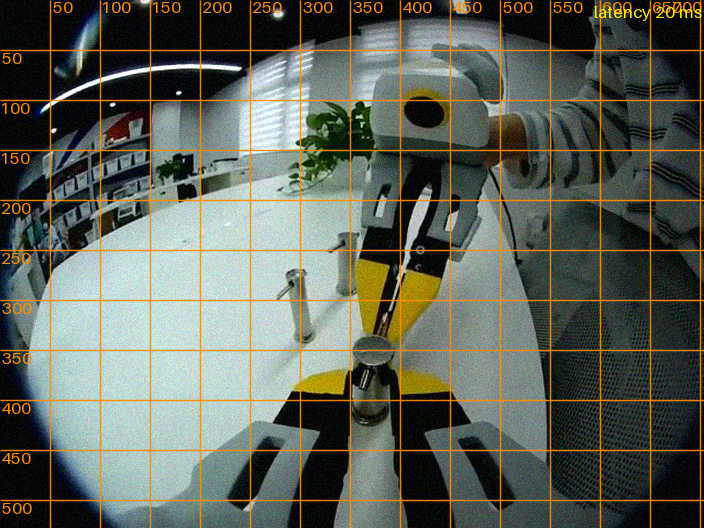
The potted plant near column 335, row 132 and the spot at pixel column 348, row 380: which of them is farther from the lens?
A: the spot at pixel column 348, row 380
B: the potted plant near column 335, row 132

B

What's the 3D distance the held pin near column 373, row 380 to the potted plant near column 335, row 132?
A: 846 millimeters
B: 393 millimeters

A

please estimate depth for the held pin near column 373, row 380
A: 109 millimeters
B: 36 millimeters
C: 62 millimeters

A

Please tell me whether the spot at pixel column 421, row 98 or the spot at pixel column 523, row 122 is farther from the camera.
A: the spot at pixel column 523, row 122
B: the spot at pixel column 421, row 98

A

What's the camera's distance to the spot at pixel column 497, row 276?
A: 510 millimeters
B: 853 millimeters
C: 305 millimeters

C

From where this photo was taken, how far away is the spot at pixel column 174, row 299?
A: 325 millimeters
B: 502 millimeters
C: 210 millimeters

C

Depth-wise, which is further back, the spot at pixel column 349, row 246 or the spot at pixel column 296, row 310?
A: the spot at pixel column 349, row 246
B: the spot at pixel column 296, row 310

A

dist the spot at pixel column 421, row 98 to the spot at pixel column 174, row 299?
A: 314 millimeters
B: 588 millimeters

A

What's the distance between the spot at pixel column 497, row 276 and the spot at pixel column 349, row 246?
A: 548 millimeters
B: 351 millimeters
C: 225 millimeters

C

